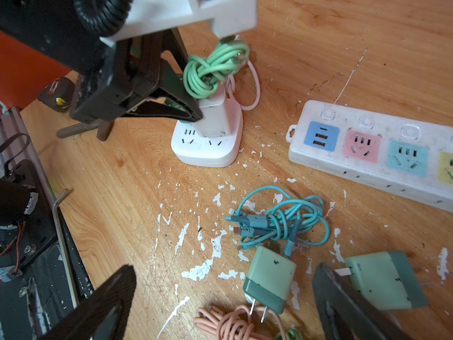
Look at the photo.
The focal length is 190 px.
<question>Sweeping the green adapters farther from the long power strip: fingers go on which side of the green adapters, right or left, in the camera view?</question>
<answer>Right.</answer>
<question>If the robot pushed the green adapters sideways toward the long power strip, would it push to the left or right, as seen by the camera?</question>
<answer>Right.</answer>
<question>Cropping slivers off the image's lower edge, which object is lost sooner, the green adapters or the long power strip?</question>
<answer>The green adapters.</answer>
